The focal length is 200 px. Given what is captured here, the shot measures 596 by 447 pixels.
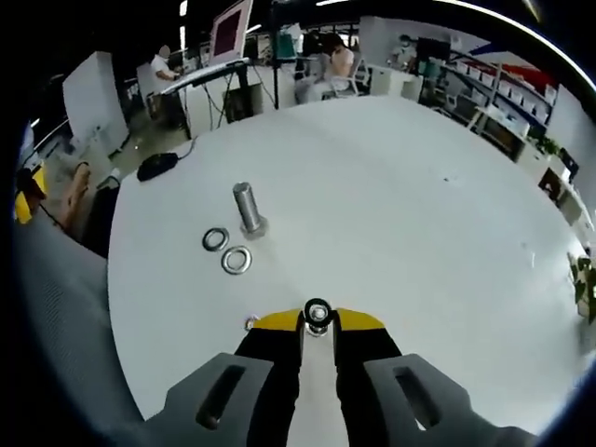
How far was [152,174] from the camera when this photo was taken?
0.311 meters

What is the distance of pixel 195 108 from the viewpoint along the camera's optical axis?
4.676 ft

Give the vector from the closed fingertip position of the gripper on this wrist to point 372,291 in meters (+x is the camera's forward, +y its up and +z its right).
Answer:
(0.056, -0.014, 0.051)

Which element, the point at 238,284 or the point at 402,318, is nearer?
the point at 402,318

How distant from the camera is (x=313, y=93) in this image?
168.2cm

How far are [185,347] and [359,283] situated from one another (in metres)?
0.191

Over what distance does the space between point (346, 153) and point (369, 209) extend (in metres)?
0.144

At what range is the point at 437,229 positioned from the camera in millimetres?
234

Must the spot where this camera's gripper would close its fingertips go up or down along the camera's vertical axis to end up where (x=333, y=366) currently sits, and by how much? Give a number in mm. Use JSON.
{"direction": "down", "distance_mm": 70}

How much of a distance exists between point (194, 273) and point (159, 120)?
410.2cm

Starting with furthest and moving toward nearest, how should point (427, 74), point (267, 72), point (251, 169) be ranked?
point (427, 74)
point (267, 72)
point (251, 169)

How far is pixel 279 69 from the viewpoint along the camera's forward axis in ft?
4.988

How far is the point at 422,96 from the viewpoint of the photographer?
288.2cm

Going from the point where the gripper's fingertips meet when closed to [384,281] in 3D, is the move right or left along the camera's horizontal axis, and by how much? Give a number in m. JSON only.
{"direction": "right", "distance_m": 0.064}

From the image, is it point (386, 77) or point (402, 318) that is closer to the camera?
point (402, 318)

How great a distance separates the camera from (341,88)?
1765mm

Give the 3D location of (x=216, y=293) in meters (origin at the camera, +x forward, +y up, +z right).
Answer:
(0.177, -0.074, -0.098)

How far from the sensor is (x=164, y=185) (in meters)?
0.296

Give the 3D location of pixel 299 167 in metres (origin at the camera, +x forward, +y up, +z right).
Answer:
(0.315, 0.091, -0.020)

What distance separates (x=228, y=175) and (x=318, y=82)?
1944 mm

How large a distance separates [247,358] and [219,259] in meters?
0.169

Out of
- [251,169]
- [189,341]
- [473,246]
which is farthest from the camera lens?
[251,169]

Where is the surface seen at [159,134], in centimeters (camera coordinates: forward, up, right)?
(243.5, 153.4, -264.9)

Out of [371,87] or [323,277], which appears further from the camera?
[371,87]

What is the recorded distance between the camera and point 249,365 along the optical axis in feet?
0.171

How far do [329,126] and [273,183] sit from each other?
0.245 meters

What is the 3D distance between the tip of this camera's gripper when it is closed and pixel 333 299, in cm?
5.5
